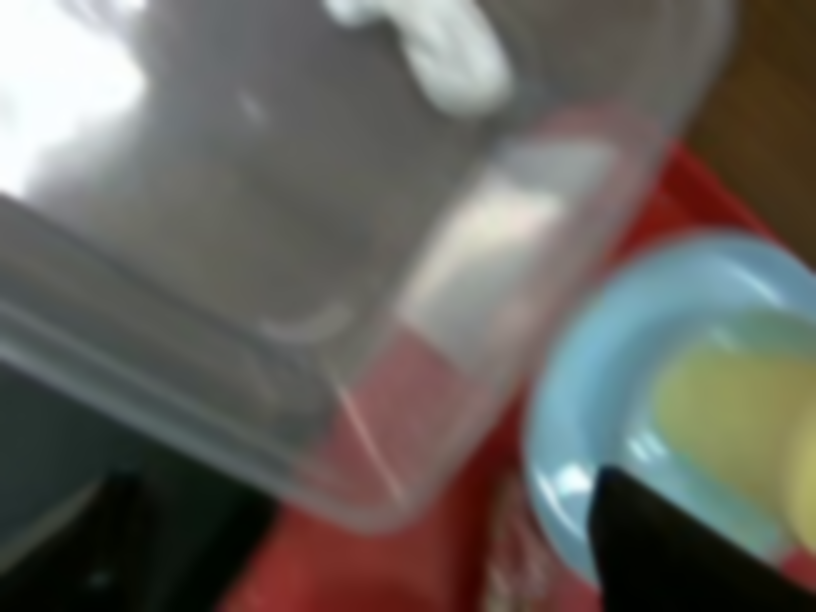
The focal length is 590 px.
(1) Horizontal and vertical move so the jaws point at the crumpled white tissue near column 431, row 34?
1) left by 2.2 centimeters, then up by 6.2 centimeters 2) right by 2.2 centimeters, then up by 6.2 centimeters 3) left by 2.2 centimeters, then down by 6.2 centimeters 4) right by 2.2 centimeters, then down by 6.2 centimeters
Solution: 2) right by 2.2 centimeters, then up by 6.2 centimeters
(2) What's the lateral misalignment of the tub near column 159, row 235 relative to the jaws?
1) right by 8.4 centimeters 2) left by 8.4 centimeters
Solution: 2) left by 8.4 centimeters
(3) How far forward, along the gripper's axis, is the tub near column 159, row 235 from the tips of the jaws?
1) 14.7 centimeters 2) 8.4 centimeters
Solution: 1) 14.7 centimeters
